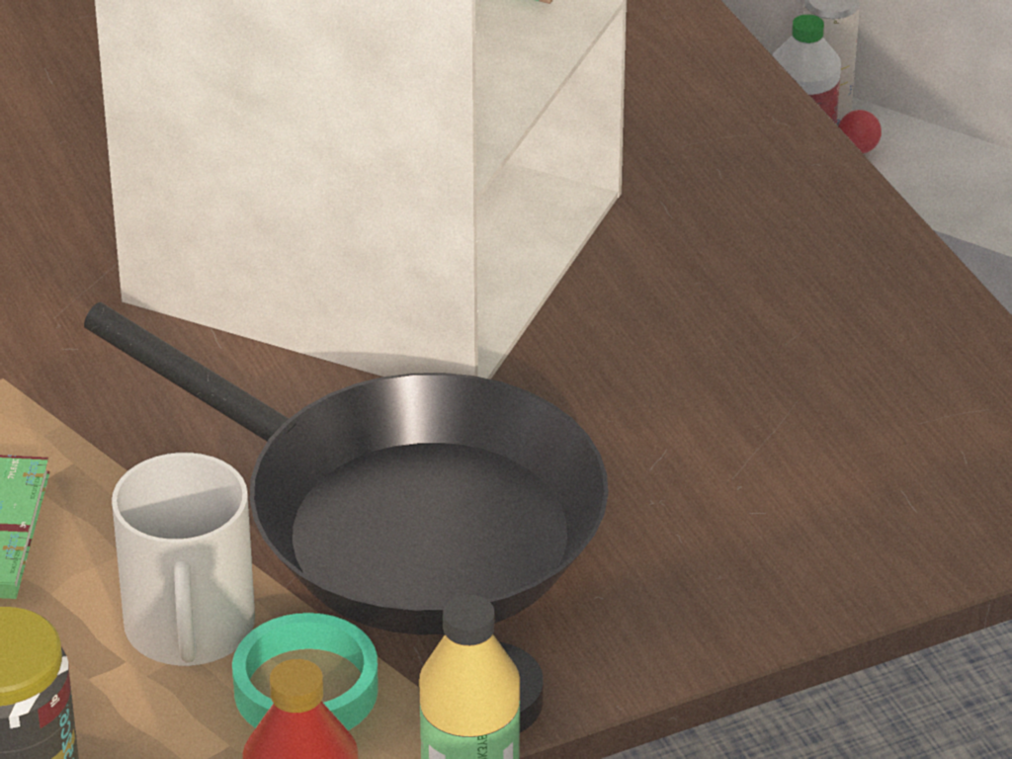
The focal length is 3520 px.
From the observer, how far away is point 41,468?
2413 mm

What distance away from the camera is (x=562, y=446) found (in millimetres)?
2407

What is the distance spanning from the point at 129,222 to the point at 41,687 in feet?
1.79

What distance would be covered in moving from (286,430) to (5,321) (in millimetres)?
278

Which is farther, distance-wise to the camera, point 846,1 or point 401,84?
point 846,1

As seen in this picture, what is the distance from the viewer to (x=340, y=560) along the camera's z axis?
2.36 m

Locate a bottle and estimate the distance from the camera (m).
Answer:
(469,689), 2.069 m

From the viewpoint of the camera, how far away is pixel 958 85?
3.41m

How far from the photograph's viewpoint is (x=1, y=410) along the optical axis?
2482 mm

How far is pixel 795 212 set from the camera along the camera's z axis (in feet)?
8.73

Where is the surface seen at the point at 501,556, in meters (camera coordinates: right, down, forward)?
(-0.003, 0.119, 2.359)

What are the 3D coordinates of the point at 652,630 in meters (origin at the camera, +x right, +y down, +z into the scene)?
(0.096, 0.165, 2.310)

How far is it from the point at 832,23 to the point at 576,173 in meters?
0.76

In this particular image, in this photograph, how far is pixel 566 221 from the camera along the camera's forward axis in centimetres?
264.3

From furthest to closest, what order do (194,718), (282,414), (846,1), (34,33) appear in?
(846,1) → (34,33) → (282,414) → (194,718)

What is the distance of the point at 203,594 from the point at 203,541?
1.79 inches

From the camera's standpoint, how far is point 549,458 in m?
2.42

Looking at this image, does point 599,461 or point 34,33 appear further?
point 34,33
